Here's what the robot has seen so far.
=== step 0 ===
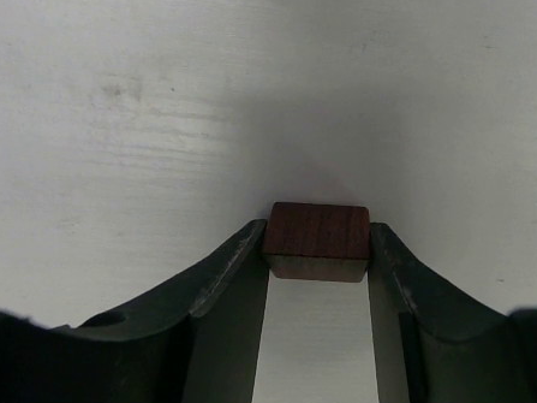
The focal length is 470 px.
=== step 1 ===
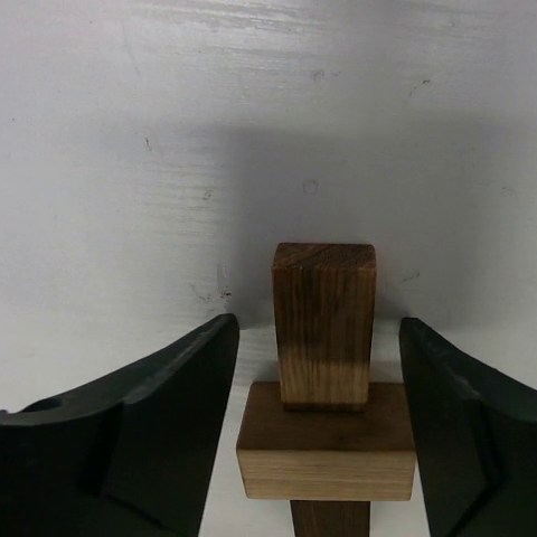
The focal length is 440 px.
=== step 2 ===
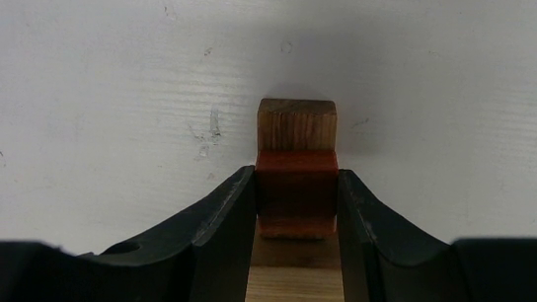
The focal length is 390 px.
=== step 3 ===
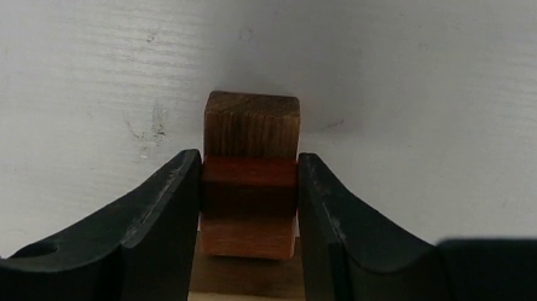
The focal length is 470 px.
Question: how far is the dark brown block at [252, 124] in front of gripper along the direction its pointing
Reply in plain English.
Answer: The dark brown block at [252, 124] is 0.6 centimeters ahead.

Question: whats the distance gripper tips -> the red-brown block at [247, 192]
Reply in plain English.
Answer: That's about 1.2 centimeters.

